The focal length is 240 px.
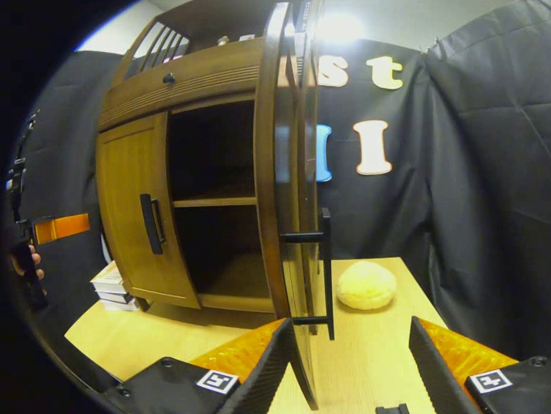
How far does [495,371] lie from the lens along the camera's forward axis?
0.035m

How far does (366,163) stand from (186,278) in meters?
0.940

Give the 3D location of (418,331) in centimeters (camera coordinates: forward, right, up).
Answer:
(9.4, 7.4, -7.9)

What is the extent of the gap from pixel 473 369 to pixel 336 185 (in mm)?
1078

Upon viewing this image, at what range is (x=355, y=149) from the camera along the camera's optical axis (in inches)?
41.10

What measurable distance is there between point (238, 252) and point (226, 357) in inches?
30.38

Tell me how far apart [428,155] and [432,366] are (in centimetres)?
112.6

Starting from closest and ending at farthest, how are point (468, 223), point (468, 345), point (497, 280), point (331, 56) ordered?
point (468, 345) → point (497, 280) → point (468, 223) → point (331, 56)

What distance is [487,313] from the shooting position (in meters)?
0.513

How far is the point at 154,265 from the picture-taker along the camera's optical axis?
0.528m

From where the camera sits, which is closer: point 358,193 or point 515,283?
point 515,283

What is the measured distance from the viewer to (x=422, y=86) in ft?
2.977

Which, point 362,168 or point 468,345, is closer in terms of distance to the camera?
point 468,345

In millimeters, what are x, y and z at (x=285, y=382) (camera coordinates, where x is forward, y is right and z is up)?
(357, -17, -399)

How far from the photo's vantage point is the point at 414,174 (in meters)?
0.989

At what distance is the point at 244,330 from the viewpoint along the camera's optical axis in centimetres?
55.7

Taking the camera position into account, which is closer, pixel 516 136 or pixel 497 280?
pixel 516 136

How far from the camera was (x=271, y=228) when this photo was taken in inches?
5.46

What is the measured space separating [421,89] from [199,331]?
1498mm

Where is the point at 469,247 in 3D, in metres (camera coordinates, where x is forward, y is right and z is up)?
(0.666, 0.739, -0.173)

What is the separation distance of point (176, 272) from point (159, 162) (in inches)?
11.11

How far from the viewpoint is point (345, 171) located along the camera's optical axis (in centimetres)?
106.8

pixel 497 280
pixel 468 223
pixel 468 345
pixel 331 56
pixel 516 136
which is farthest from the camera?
pixel 331 56
